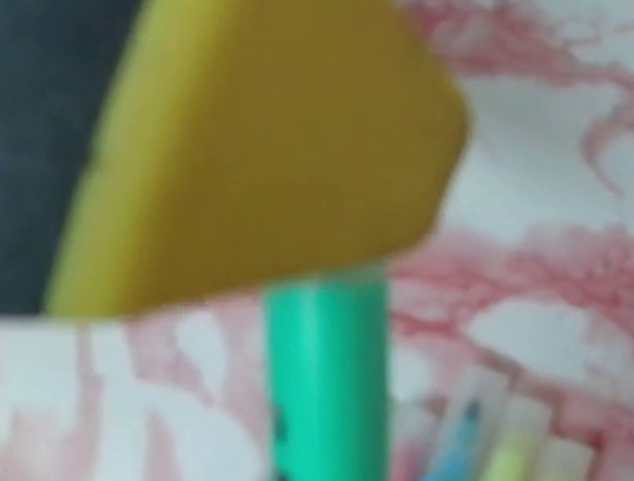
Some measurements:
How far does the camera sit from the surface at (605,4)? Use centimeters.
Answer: About 24.8 centimeters
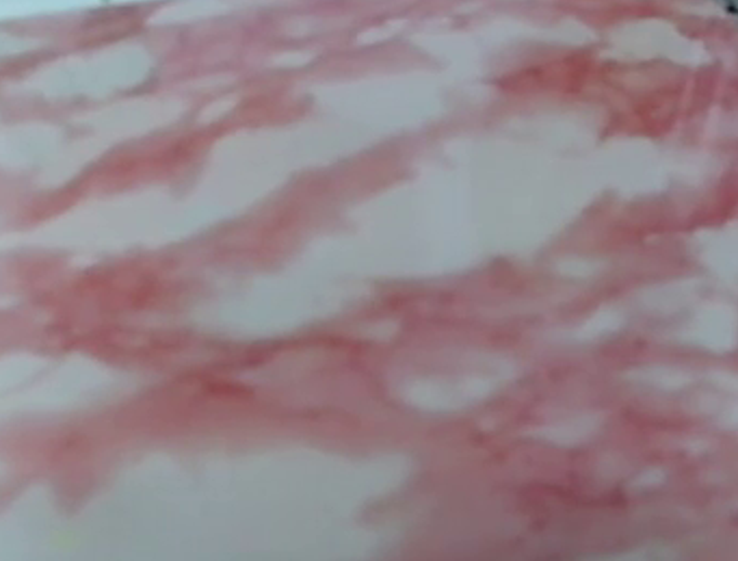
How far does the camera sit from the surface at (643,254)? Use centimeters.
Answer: About 28.3 centimeters
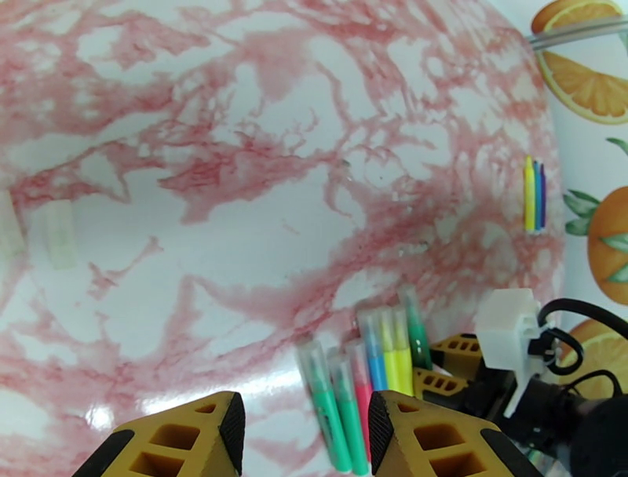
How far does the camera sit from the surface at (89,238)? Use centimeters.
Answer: About 15.1 centimeters
